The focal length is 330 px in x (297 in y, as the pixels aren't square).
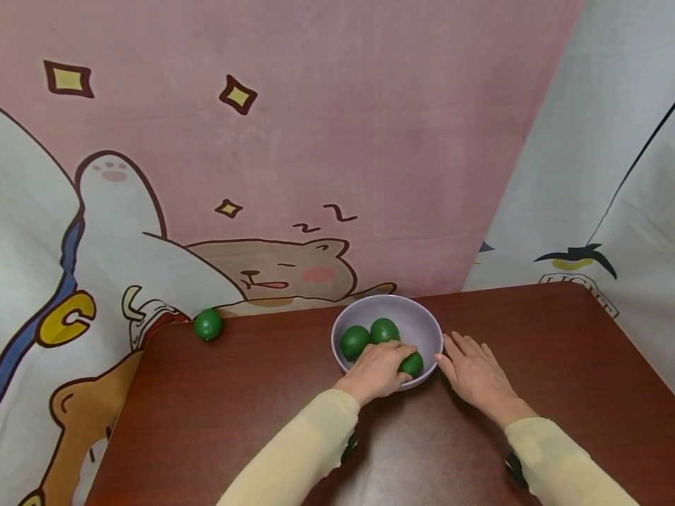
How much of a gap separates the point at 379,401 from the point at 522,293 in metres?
0.423

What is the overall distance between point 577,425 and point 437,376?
0.228 metres

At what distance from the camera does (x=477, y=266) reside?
68.2cm

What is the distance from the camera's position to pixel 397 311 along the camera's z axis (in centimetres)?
66.9

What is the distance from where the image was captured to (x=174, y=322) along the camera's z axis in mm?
798

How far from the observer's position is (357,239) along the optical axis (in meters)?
0.579

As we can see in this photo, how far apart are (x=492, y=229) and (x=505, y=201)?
71 mm

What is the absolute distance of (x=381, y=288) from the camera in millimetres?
725

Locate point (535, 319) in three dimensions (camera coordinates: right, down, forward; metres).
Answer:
(0.420, 0.156, 0.697)

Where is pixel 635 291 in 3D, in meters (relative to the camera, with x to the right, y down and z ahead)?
(0.556, 0.081, 0.612)

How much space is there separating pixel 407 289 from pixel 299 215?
0.346m

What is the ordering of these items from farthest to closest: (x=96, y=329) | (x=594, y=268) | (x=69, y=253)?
1. (x=594, y=268)
2. (x=96, y=329)
3. (x=69, y=253)

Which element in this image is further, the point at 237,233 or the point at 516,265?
the point at 516,265

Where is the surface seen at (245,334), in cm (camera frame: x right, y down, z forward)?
(-21.2, 20.7, 76.0)

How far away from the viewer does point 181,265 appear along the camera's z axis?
62.2cm

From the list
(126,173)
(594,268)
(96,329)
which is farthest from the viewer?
(594,268)

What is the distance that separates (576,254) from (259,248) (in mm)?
633

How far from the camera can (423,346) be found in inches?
25.53

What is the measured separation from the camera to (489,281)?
28.99 inches

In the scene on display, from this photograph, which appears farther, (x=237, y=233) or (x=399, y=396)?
(x=399, y=396)

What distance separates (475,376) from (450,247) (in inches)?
9.88

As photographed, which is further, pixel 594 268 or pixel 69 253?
pixel 594 268

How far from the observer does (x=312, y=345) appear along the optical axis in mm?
718
